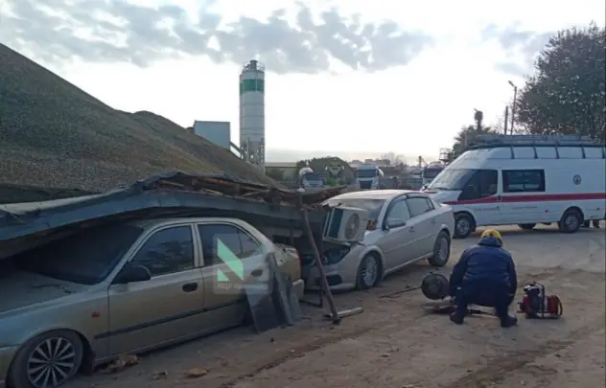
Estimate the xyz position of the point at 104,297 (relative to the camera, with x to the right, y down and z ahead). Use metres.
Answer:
(-1.77, 0.92, 5.46)

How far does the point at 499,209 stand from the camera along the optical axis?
17.2 metres

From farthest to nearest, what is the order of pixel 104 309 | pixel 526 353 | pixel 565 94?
1. pixel 565 94
2. pixel 526 353
3. pixel 104 309

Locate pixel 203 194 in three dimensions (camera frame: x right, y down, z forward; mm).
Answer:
(-1102, 0, 6805)

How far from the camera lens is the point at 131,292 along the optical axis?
5.68 metres

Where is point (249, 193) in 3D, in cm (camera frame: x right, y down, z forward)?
(-67, -1, 768)

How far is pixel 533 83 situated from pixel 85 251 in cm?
2998

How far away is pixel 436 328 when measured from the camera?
733 centimetres

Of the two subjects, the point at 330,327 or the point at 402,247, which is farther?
the point at 402,247

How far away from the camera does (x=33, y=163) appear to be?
1112cm

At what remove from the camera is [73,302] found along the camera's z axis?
5.24 meters

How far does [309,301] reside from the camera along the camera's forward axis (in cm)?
849

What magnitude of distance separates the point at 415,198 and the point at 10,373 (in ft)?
25.8

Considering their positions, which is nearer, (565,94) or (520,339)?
(520,339)

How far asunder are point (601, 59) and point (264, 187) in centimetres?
2657

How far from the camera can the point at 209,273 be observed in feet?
21.1

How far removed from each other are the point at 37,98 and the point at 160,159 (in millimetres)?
3355

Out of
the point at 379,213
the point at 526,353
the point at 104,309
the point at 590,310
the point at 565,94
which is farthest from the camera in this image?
the point at 565,94

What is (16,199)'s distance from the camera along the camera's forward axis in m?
8.21

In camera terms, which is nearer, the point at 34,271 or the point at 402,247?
the point at 34,271

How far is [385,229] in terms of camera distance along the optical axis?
32.9 feet

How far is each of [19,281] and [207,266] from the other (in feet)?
5.91

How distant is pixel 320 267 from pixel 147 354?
258cm
